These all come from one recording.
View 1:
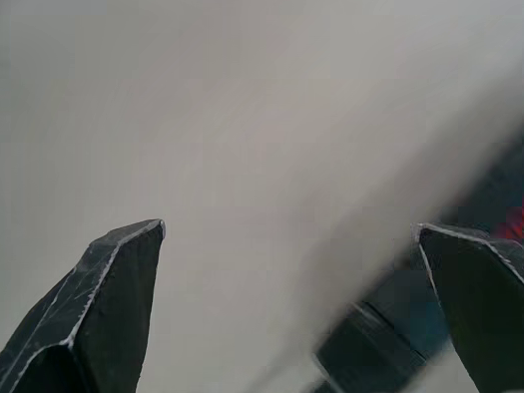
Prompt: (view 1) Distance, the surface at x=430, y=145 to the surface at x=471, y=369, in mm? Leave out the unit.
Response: 128

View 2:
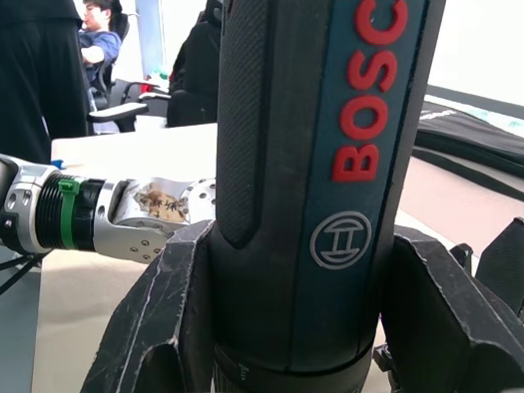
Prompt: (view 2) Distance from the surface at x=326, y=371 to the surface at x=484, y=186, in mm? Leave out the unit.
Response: 544

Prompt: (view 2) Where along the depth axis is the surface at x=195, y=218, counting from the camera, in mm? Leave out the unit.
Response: 274

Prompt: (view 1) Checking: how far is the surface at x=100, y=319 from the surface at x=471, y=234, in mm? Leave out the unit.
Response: 76

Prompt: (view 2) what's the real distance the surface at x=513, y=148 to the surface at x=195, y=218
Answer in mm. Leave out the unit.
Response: 533

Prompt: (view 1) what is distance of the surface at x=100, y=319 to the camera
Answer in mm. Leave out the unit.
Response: 66

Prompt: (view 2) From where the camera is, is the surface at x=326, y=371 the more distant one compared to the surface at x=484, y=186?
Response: No.

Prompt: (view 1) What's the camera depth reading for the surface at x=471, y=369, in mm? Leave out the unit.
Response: 80

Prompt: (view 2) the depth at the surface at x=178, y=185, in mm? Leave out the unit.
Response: 297

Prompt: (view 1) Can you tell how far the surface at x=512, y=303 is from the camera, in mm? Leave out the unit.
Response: 68

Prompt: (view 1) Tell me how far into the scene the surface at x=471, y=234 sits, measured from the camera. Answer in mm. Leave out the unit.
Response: 84

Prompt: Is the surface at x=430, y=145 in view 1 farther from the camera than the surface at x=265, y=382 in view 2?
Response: Yes.

